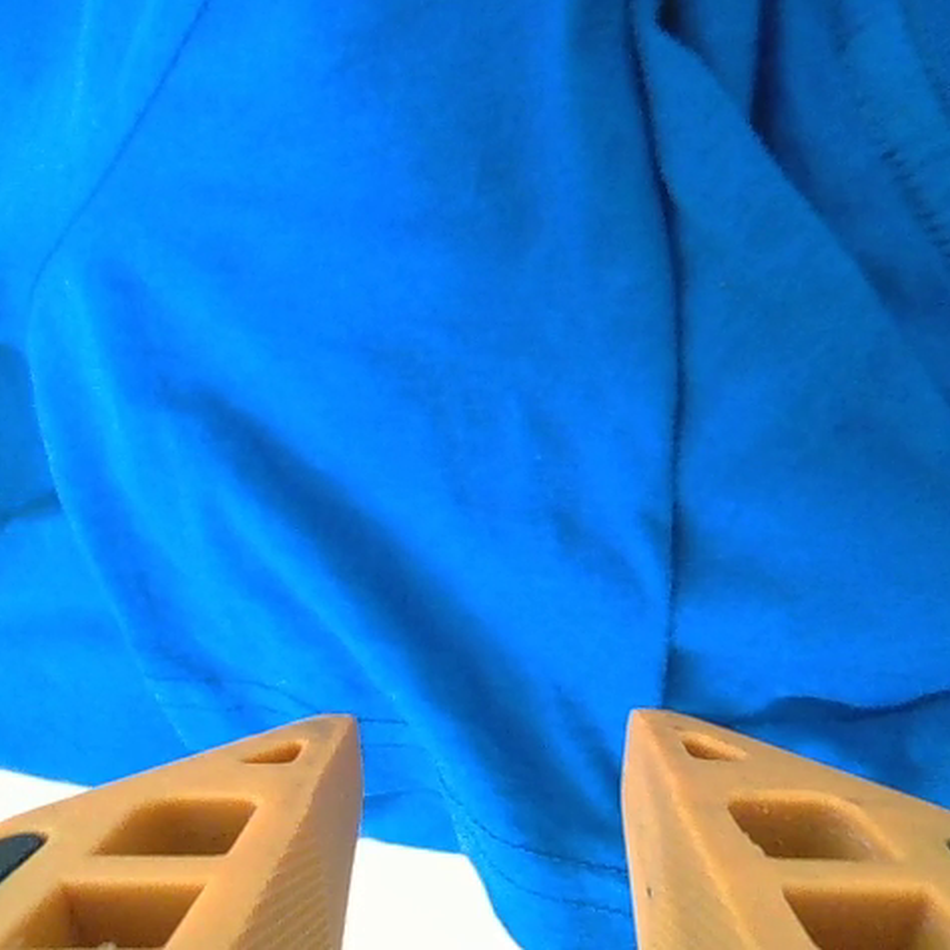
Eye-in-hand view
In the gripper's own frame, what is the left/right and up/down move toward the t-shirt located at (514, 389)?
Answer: 3 mm to the right / 20 mm up
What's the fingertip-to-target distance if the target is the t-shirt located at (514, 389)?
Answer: ~69 mm
